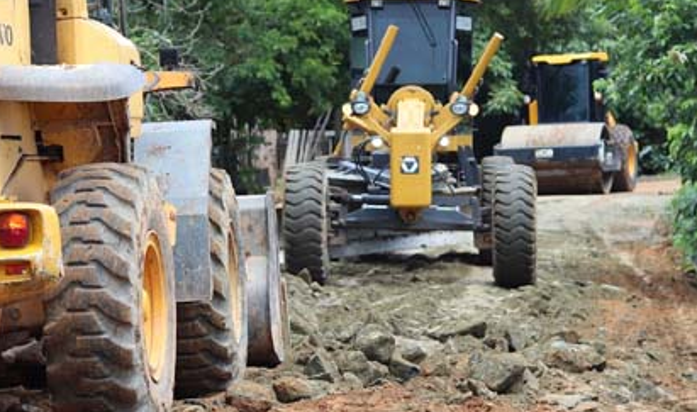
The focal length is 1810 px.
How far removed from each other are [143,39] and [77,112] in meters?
8.71

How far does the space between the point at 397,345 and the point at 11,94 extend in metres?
4.56

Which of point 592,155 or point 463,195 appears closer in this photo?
point 463,195

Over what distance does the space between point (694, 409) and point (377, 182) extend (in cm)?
847

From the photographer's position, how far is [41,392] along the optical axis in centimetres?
1026

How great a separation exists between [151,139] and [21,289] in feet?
8.55

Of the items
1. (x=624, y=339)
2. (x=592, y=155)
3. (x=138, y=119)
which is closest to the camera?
(x=138, y=119)

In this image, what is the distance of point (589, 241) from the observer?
952 inches

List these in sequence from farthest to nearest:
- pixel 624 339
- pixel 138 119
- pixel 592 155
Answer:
1. pixel 592 155
2. pixel 624 339
3. pixel 138 119

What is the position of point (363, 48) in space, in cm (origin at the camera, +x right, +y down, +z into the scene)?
(16, -170, 1946)

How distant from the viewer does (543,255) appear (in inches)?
861

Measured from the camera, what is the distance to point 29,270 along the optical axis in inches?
293

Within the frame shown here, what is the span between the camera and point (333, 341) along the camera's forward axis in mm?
12594

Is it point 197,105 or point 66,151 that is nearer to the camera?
point 66,151

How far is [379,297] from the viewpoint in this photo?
16940 mm

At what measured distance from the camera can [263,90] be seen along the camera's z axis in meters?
27.4

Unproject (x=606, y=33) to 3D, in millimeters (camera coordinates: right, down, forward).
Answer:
(5509, -3702, 38857)

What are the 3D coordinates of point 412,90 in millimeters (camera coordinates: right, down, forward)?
(674, -1208, 18955)

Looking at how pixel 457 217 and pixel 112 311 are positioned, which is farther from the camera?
pixel 457 217

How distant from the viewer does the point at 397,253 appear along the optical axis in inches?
803

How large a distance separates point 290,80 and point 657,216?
5969 millimetres

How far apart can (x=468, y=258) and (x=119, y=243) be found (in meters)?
12.1

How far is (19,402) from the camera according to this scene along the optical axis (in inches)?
380
